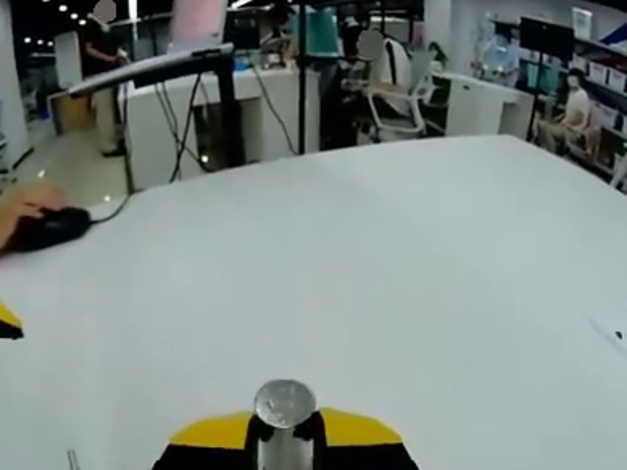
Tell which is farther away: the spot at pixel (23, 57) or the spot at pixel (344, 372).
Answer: I think the spot at pixel (23, 57).
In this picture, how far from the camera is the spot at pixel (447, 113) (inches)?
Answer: It's about 124.8 inches away.
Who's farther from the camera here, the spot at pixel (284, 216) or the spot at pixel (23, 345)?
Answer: Farther: the spot at pixel (284, 216)
